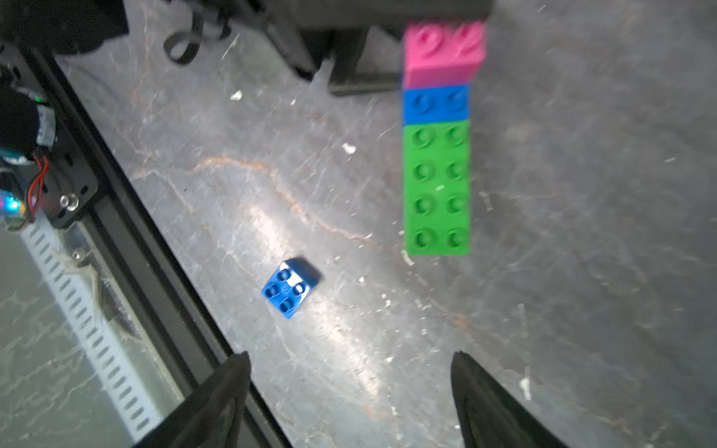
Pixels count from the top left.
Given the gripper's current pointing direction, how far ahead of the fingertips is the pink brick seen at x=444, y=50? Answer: 6.5 centimeters or so.
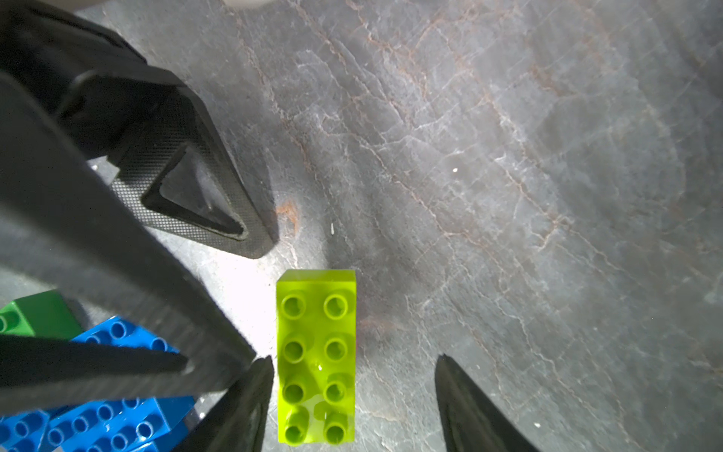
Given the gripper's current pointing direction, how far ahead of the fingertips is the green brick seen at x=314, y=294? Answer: 1.6 centimeters or so.
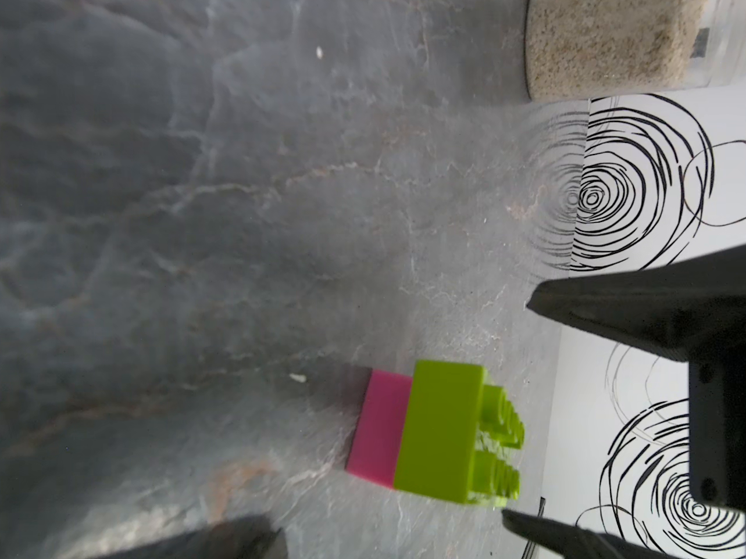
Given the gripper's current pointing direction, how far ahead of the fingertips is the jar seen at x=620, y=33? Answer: 20.3 centimeters or so.
